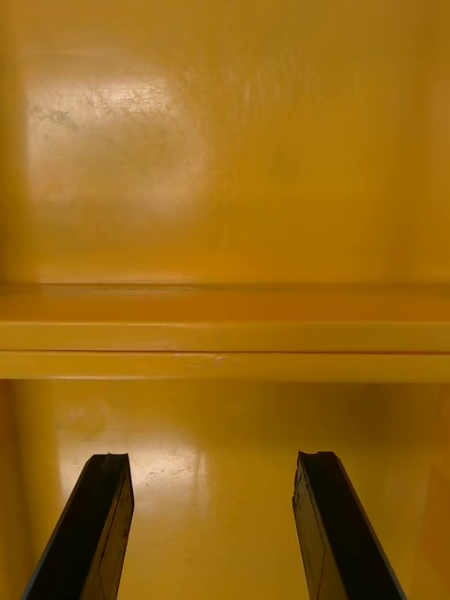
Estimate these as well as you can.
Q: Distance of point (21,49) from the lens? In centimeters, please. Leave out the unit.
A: 20.7
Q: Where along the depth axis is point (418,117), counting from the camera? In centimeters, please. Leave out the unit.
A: 21.2
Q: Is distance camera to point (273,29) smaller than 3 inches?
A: No
